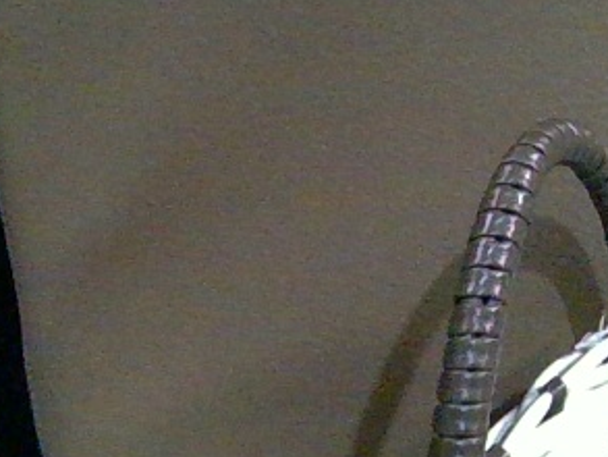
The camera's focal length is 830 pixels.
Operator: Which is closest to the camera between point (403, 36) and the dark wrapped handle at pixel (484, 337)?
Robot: The dark wrapped handle at pixel (484, 337)
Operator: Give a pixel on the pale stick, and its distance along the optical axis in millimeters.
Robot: I can't tell, because I don't see any pale stick.
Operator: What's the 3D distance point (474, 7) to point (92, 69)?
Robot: 117 millimetres
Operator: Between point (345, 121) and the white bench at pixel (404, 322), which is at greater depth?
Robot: I don't see any white bench in this image.
